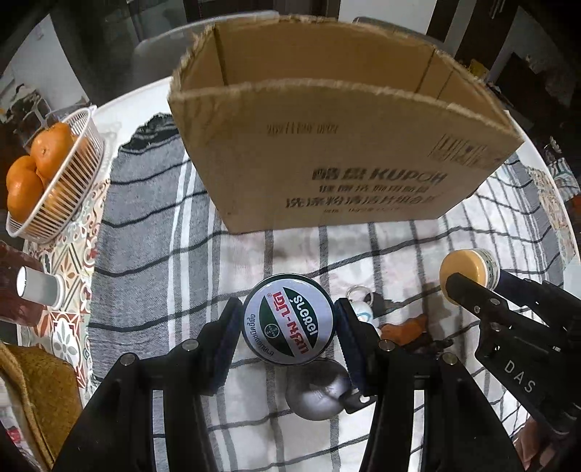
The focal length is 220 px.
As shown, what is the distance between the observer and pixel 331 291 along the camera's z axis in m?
0.19

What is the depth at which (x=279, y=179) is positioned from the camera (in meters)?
0.13

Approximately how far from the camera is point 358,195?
0.15m

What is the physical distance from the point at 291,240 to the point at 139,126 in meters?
0.30

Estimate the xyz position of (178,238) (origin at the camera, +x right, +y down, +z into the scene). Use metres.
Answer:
(-0.108, -0.009, 0.202)

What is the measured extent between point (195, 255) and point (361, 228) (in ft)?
0.53

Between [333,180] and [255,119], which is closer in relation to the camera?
[255,119]

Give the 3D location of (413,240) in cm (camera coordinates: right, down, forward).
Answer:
(13.1, -0.7, 20.7)

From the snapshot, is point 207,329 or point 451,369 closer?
point 451,369

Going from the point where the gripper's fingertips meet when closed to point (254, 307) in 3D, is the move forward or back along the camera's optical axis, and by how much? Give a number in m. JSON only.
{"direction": "back", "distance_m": 0.026}

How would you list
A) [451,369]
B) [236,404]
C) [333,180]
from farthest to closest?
[236,404] → [333,180] → [451,369]

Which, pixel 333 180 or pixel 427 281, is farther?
pixel 427 281

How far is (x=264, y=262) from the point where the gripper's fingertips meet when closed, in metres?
0.07

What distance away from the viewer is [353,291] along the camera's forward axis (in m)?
0.19

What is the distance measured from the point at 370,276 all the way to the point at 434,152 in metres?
0.12

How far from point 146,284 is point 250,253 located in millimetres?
111

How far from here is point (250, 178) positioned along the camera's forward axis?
0.12m

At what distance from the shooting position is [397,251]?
203 mm

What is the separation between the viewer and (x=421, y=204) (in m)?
0.17

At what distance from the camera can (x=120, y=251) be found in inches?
7.78

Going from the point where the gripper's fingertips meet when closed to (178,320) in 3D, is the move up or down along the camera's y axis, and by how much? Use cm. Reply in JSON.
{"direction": "down", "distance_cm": 3.2}

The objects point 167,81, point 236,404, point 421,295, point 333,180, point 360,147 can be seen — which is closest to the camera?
point 360,147

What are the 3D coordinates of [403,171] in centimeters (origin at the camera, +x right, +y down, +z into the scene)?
(7.4, -4.9, 12.4)

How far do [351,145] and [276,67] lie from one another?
14.6 cm

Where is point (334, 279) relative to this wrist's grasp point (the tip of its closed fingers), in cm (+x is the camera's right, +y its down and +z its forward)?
(4.1, -0.6, 6.3)

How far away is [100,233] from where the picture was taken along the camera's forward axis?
7.51 inches

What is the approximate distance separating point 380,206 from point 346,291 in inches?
3.11
